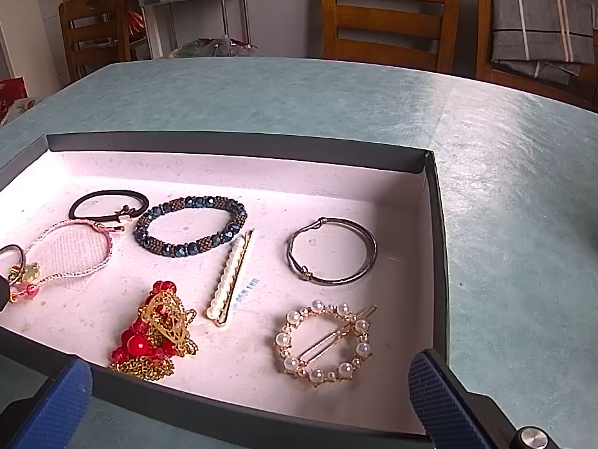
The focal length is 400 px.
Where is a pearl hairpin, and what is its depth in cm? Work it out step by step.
Location: (355, 322)
Opposite edges: (274, 339), (371, 348)
Apparent size = √((371 - 274)² + (348 - 339)²) = 97 px
Real size ≈ 4.1 cm
Depth = focal length · real size / apparent size = 400 · 4.1 / 97 = 16.9 cm
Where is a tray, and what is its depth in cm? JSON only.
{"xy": [227, 392], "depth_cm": 15.4}
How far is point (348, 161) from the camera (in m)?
0.227
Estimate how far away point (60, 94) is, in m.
0.535
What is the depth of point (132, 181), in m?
0.289
